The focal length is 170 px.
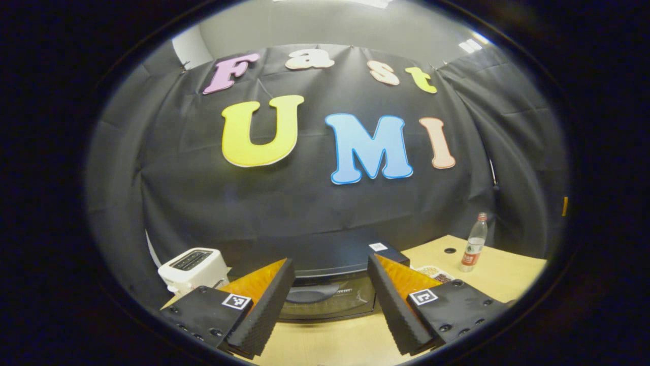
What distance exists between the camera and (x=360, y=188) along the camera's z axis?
2.029 feet

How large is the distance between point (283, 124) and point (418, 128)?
25.42 inches

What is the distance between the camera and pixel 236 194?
55.4cm

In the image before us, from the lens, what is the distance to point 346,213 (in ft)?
1.99

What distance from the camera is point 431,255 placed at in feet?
1.60

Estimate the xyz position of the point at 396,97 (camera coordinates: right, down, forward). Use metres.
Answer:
(0.371, -0.527, 0.673)

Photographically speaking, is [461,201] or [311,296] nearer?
[311,296]

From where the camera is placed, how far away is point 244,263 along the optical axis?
0.28 metres

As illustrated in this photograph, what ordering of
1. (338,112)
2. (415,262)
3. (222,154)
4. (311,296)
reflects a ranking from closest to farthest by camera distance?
(311,296) → (415,262) → (222,154) → (338,112)

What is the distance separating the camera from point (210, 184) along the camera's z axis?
1.751 feet

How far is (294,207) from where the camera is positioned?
0.58 metres

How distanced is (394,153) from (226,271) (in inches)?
32.13

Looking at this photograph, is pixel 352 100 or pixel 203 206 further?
pixel 352 100

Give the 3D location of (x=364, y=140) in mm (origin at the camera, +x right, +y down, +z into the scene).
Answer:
(161, -218, 631)

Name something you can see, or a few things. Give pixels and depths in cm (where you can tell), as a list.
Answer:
- electric oven [330,295]: 22.4 cm
- wooden desk [330,340]
- white toaster [193,269]

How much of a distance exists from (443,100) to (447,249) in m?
1.05

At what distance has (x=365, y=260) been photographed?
27.2 cm

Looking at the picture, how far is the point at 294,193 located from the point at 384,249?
38.9 centimetres
